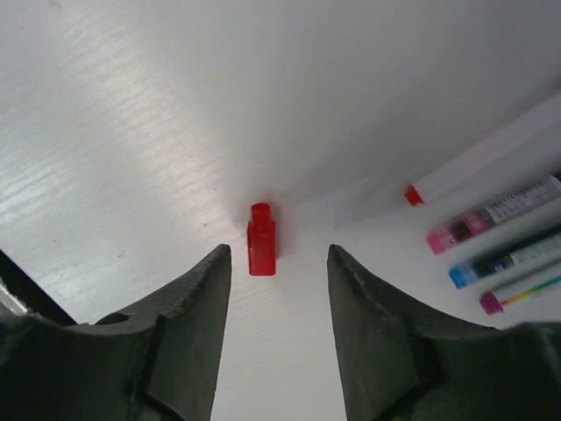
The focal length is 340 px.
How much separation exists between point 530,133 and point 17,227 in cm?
23.3

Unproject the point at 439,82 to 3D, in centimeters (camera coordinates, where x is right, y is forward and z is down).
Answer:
(6.0, 13.1, -4.9)

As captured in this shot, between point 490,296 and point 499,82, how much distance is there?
0.347ft

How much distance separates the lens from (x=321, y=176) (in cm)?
15.0

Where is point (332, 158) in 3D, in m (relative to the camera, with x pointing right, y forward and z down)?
(0.021, 0.146, -0.022)

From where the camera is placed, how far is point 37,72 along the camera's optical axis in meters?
0.132

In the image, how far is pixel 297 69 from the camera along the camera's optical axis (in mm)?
130

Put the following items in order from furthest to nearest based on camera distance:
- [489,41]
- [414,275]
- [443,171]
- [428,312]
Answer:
[414,275], [443,171], [489,41], [428,312]

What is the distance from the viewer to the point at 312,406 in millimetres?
222

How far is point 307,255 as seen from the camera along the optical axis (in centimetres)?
16.9

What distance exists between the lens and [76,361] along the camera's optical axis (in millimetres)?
41

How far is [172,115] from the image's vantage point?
13.9 cm

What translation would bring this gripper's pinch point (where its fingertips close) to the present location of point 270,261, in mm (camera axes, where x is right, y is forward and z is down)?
(-4, 8, 7)

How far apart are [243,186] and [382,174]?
61mm

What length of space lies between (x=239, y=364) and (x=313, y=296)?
6.8 cm

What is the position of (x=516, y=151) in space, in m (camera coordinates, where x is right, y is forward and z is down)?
(0.098, 0.143, -0.025)

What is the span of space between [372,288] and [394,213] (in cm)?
7.0

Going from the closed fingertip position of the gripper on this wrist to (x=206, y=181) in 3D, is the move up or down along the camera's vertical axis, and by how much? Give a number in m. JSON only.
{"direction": "up", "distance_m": 0.030}

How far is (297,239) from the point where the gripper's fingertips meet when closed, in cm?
1.8

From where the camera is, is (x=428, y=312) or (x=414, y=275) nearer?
(x=428, y=312)

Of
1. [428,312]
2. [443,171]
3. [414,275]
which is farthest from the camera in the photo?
[414,275]

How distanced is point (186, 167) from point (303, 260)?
71 millimetres

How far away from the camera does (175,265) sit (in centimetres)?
17.2

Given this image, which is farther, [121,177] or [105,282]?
[105,282]

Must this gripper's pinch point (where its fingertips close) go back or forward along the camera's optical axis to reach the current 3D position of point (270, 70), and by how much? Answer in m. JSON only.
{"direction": "back", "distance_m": 0.019}

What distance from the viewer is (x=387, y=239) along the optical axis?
16.4cm

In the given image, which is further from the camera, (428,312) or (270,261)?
(270,261)
